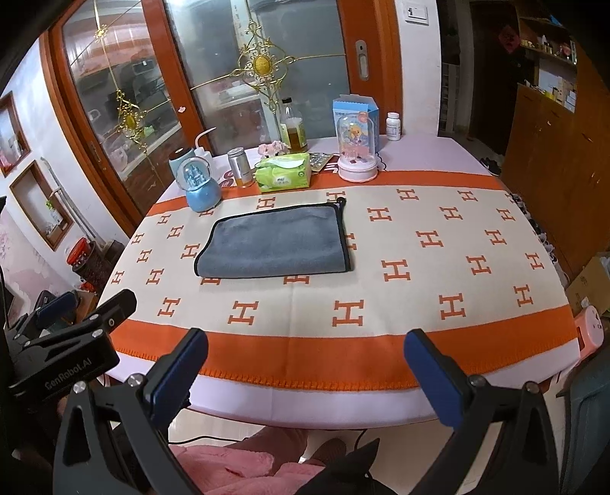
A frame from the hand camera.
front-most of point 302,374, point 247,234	point 302,374
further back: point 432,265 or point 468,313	point 432,265
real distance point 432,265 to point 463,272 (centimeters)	6.3
